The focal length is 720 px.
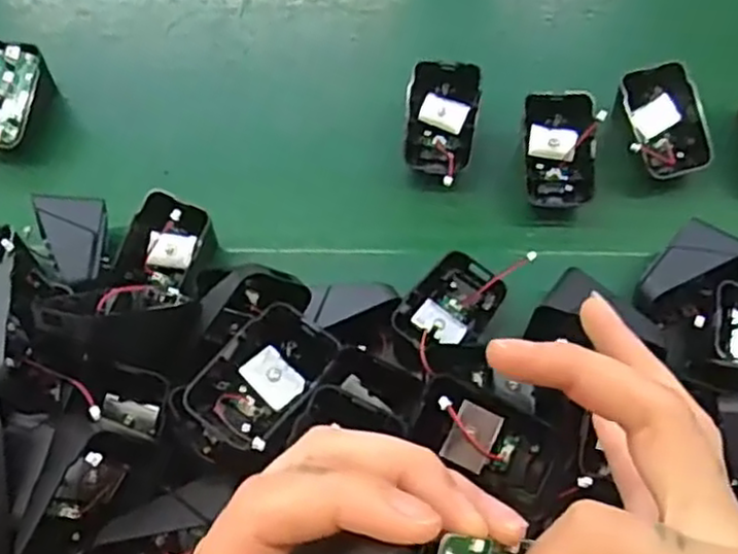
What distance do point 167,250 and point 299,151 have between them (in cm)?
11.6

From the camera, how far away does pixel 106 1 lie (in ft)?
1.73

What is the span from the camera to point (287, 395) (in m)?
0.34

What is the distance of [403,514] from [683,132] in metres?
0.37

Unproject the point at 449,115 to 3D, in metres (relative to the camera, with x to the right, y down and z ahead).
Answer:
(0.051, -0.102, 0.456)

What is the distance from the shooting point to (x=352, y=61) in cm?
50.4

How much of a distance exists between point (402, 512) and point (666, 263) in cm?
28.1

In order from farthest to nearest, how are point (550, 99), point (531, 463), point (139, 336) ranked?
1. point (550, 99)
2. point (139, 336)
3. point (531, 463)

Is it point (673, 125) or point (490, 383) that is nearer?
point (490, 383)

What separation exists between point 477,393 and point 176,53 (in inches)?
13.32

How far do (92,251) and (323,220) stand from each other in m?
0.14

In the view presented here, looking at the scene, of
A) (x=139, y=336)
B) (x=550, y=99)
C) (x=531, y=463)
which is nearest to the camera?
(x=531, y=463)

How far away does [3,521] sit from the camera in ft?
1.00

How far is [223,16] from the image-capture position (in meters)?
0.52

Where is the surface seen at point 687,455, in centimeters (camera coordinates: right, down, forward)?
(8.7, 4.9, 19.6)

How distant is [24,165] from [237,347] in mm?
231

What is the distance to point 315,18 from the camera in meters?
0.52

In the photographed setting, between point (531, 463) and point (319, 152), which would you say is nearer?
point (531, 463)

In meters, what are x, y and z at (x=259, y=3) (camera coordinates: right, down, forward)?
(-0.079, -0.198, 0.522)

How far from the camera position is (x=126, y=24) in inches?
20.51

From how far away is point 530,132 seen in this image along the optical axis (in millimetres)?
446

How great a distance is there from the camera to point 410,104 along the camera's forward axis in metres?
0.45
